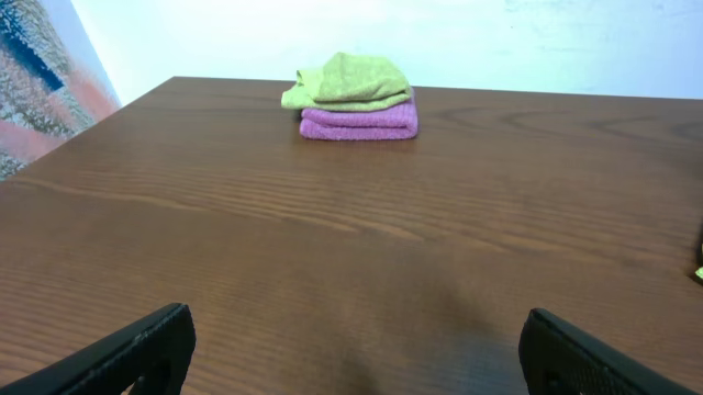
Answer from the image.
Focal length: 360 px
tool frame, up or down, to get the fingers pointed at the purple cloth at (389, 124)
down

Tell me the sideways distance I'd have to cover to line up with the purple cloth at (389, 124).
right: 4.4 cm

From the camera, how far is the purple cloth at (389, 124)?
about 44.1 cm

